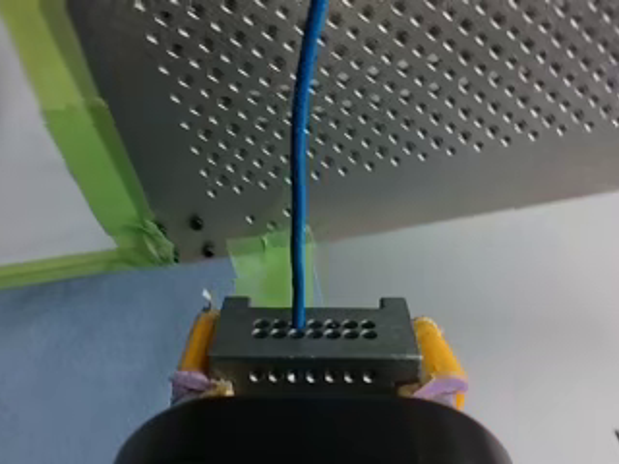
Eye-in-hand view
In the depth comparison of the spot at pixel (459, 57) and the spot at pixel (118, 219), the closer one is the spot at pixel (459, 57).
Between the spot at pixel (414, 238) and the perforated table at pixel (498, 87), the one more in the foreground is the perforated table at pixel (498, 87).
The scene depth at the spot at pixel (37, 122) is 15.1 inches.
The vector from the spot at pixel (138, 28) to the perforated table at pixel (498, 87) has a length of 9.1 inches.
